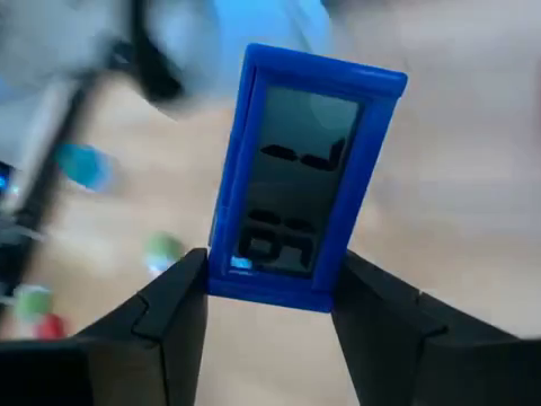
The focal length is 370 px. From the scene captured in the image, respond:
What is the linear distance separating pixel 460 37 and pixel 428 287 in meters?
0.218

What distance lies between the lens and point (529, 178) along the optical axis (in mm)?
259

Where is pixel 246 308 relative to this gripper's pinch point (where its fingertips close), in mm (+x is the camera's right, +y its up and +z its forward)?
(-23, -77, 220)

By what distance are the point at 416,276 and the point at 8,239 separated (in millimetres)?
604

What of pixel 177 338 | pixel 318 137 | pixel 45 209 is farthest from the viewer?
pixel 45 209

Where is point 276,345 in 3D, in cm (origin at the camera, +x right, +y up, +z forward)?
(0.4, -11.7, 30.1)

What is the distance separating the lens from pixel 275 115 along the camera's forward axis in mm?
88

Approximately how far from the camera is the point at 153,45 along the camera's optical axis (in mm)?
290

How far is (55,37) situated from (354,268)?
14.922 feet

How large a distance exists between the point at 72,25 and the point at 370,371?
4.400m

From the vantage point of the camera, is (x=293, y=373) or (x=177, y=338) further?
(x=293, y=373)

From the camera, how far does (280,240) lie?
0.316 ft

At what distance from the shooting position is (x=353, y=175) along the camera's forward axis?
9.1 cm

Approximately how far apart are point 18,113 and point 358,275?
164.00 inches

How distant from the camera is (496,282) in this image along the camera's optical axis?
0.244 m

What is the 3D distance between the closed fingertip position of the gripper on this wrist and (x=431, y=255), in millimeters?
197

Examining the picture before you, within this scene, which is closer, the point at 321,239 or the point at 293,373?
the point at 321,239

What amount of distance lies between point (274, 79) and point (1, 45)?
5950 mm

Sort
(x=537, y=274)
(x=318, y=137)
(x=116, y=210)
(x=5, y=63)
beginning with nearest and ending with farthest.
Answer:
(x=318, y=137) < (x=537, y=274) < (x=116, y=210) < (x=5, y=63)

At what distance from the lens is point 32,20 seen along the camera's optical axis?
417.2 cm

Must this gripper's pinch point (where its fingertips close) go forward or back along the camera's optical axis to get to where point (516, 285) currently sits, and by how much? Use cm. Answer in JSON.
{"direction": "forward", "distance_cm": 12.9}

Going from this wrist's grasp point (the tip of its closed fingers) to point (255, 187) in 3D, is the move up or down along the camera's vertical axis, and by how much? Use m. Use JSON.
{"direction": "up", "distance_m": 0.022}

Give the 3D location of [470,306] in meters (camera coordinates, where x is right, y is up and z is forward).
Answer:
(0.128, -0.066, 0.247)

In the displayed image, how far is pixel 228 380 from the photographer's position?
310 mm

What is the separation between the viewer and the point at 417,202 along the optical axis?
0.953ft

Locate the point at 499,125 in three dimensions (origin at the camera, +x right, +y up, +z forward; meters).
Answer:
(0.167, 0.057, 0.283)

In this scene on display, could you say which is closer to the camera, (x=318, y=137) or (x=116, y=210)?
(x=318, y=137)
